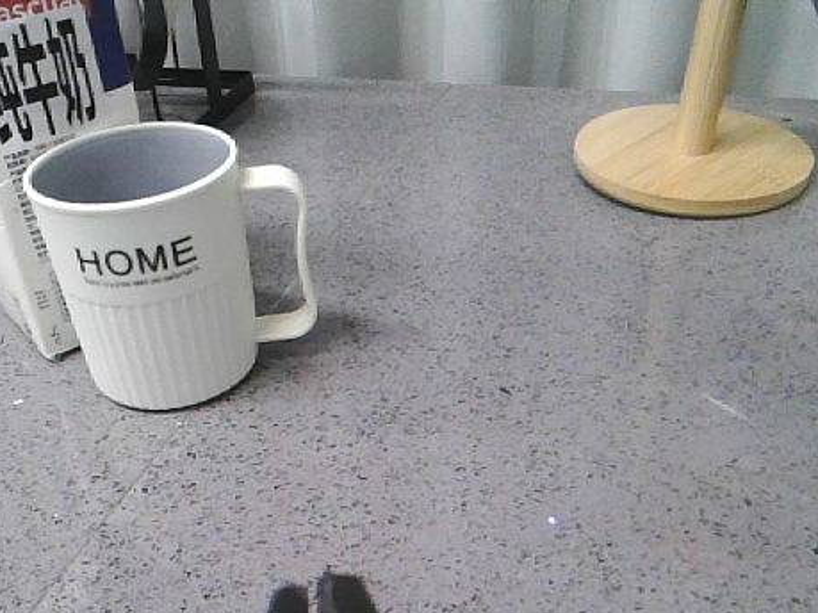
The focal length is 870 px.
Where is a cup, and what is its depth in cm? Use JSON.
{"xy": [136, 204], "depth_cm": 29.5}
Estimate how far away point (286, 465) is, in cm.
33.1
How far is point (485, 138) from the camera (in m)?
0.56
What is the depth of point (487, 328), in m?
0.39
